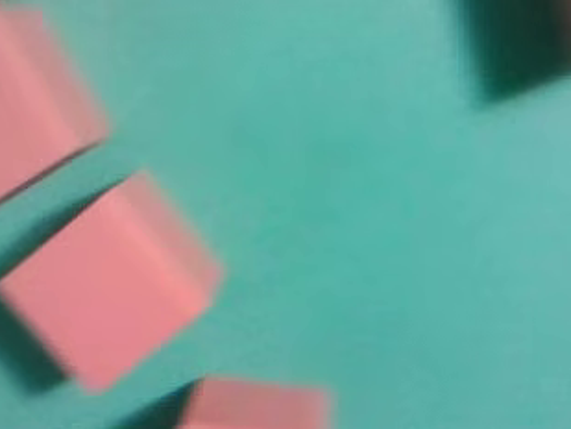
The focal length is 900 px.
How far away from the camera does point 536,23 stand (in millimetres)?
202

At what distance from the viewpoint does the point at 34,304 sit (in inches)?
7.25

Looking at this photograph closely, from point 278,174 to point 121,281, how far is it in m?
0.05

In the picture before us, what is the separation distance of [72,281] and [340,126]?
70 mm

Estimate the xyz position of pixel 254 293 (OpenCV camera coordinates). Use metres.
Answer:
(-0.007, 0.019, 0.214)

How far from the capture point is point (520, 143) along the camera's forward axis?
8.24 inches

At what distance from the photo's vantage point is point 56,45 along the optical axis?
199 millimetres

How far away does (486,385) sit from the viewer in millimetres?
220

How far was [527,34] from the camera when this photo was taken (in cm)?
20.3

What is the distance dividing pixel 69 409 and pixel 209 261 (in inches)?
2.02

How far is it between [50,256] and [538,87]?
113mm

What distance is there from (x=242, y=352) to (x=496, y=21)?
0.10m

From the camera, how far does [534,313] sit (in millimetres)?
217

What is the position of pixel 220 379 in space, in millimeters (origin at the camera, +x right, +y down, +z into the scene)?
(-16, 40, 216)

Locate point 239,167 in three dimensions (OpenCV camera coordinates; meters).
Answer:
(-0.011, -0.011, 0.208)

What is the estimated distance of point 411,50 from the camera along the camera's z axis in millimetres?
206

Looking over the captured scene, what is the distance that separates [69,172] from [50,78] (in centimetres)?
2.9

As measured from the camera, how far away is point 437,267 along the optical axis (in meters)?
0.21
